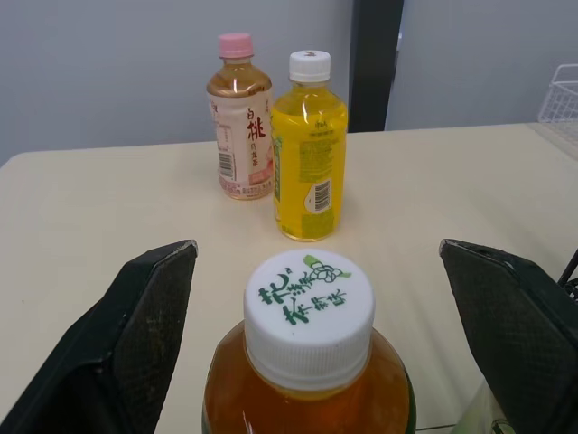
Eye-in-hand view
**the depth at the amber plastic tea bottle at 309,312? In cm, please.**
7.2 cm

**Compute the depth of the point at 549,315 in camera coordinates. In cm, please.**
6.1 cm

